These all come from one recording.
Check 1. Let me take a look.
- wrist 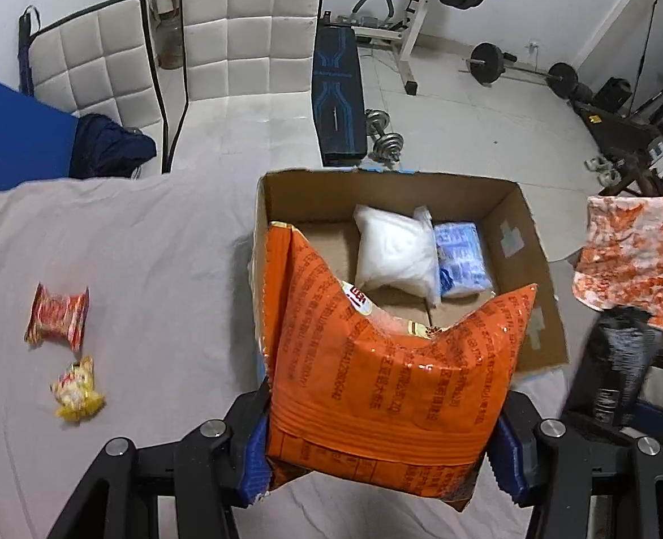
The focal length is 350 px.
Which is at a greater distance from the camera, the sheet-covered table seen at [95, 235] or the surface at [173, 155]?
The surface at [173, 155] is further.
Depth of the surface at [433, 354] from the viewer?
It's roughly 8 cm from the lens.
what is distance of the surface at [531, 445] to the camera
About 6 cm from the camera.
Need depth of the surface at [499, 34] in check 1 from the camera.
Estimated at 183 cm.
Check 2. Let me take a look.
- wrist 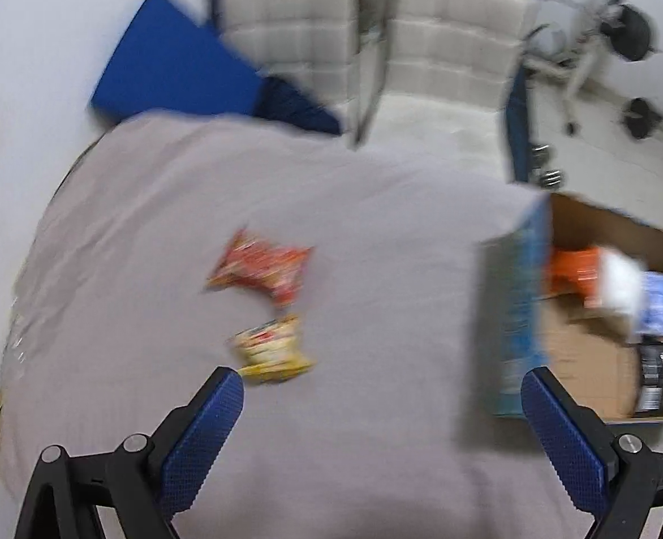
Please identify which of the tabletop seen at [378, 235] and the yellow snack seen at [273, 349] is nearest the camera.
It's the yellow snack.
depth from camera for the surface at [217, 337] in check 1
It's 41 cm away.
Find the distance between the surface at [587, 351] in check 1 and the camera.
It's roughly 13 cm from the lens.
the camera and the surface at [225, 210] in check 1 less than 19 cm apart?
No.
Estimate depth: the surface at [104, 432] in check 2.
The surface at [104, 432] in check 2 sits about 35 cm away.
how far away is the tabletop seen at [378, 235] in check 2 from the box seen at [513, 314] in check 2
20 cm or so.
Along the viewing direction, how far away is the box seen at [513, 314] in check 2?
I'd say 36 cm.
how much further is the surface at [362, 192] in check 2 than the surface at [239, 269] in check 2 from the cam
The surface at [362, 192] in check 2 is 6 cm farther back.
